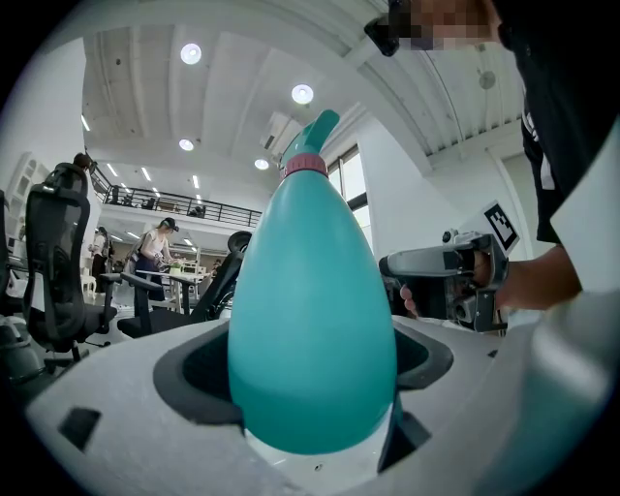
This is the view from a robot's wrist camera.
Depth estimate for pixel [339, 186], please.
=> approx. 2.8 m
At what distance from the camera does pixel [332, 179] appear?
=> approx. 2.9 m
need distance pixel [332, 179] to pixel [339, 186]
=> approx. 0.3 m
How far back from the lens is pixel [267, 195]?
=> approx. 5.7 m
